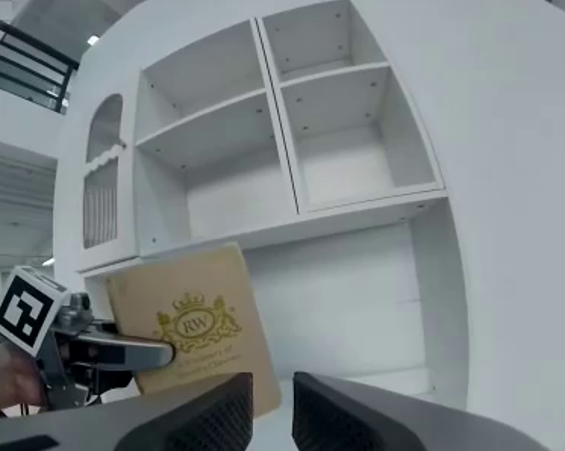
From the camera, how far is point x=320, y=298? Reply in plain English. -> Point x=320, y=298 lies at roughly 65.7cm from the camera.
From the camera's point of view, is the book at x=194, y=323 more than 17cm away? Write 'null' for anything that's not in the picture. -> yes
